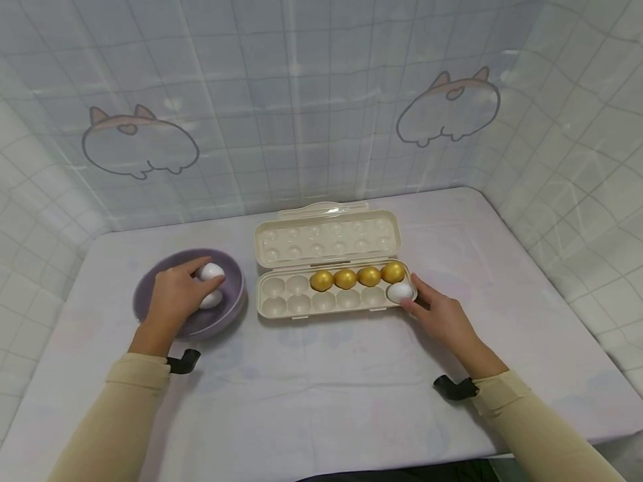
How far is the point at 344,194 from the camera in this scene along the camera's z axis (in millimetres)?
788

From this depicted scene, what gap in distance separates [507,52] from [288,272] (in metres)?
0.591

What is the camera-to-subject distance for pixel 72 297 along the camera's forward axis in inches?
25.69

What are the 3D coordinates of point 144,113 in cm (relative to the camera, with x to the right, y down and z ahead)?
(-31.3, -24.9, 53.6)

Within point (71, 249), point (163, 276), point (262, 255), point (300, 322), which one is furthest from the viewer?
point (71, 249)

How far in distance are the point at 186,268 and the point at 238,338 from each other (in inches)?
7.42

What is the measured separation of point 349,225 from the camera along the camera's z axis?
67.6 cm

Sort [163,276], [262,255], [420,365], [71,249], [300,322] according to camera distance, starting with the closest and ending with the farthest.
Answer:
[163,276] < [420,365] < [300,322] < [262,255] < [71,249]

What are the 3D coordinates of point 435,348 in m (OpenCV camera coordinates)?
(0.186, 0.195, 0.518)

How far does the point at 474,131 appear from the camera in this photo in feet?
2.256

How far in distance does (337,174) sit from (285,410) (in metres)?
0.535

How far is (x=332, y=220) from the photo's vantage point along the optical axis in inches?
26.15

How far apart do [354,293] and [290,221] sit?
21.1 cm

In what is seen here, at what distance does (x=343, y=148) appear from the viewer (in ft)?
2.201

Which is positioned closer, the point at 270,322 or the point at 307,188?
the point at 270,322

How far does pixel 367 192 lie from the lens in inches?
31.28

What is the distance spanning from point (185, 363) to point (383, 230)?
45.8cm

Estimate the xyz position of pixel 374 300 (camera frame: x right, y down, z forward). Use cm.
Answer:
(10.0, 12.5, 60.2)

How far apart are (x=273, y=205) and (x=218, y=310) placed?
1.067ft

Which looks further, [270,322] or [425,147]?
[425,147]

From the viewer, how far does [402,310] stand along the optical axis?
59.3cm

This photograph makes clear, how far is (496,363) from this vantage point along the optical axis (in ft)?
1.504
